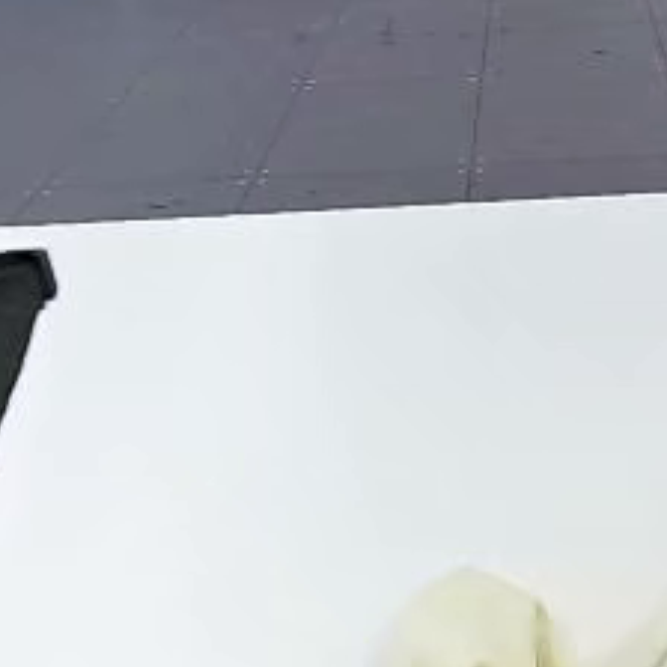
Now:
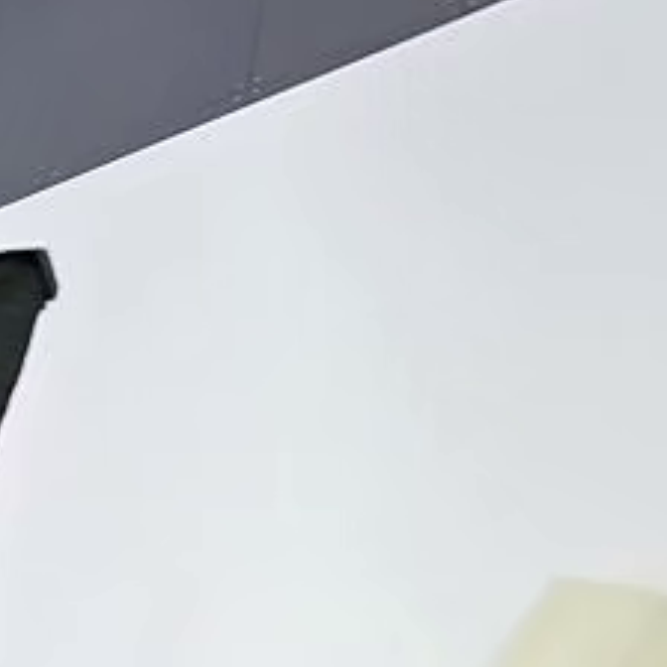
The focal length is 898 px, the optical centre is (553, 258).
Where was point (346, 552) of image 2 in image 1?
[323, 520]
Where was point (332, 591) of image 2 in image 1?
[308, 541]
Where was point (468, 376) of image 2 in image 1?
[435, 434]
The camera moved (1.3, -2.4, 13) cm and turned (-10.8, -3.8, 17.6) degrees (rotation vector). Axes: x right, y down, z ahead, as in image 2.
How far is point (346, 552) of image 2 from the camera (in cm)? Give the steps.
In image 1: (323, 520)
Lens distortion: small
With the camera's turn undone = (323, 520) rotated by (10.8, 3.8, -17.6) degrees = (453, 389)
Parallax in y = 389 - 552 = -163 px
Pixels from centre = 389 - 258 = 131 px
Depth = (focal length * move down - pixels from centre * move ahead) / parallax = (898 * (-2.4) - 131 * 13) / (-163) = (-2155.2 - 1703) / (-163) = -3858.2 / (-163) = 23.7 cm
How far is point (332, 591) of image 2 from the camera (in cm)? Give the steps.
In image 1: (308, 541)
Lens distortion: small
With the camera's turn undone = (308, 541) rotated by (10.8, 3.8, -17.6) degrees = (446, 411)
Parallax in y = 411 - 591 = -180 px
Pixels from centre = 411 - 258 = 153 px
Depth = (focal length * move down - pixels from centre * move ahead) / parallax = (898 * (-2.4) - 153 * 13) / (-180) = (-2155.2 - 1989) / (-180) = -4144.2 / (-180) = 23.0 cm
